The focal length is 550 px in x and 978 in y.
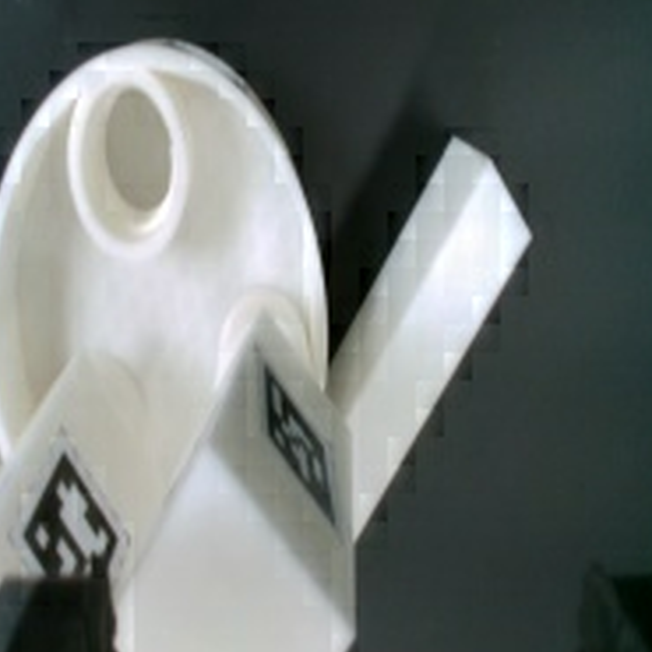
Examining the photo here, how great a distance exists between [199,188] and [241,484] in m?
0.10

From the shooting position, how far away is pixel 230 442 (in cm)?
9.8

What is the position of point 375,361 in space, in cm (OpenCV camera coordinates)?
(1.6, 0.6, 18.0)

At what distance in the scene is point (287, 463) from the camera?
11.5 centimetres

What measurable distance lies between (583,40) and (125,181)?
6.34 inches

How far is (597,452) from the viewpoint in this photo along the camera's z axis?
0.767 feet

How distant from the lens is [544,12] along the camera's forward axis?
0.20 m

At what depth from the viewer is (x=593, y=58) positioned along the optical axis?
0.20 metres

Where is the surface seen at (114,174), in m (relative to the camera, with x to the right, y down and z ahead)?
(-0.068, -0.028, 0.178)

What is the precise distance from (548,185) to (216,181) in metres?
0.12

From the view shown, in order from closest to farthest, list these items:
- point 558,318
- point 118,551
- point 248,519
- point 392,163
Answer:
point 248,519 < point 118,551 < point 392,163 < point 558,318

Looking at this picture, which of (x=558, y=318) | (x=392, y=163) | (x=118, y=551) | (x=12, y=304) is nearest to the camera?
(x=118, y=551)

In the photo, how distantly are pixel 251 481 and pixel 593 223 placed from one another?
0.17m

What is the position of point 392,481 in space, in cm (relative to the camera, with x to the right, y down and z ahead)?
(2.6, 3.5, 22.1)

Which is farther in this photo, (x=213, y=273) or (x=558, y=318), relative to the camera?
(x=558, y=318)

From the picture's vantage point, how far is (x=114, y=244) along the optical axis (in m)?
0.16

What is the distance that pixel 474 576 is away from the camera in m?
0.23

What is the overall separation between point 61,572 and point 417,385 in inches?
4.22

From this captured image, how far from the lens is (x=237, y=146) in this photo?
0.18m

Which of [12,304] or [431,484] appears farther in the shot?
[431,484]

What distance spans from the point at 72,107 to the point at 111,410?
5.0 centimetres

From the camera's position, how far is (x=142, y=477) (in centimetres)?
16.6

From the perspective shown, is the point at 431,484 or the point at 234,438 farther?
the point at 431,484
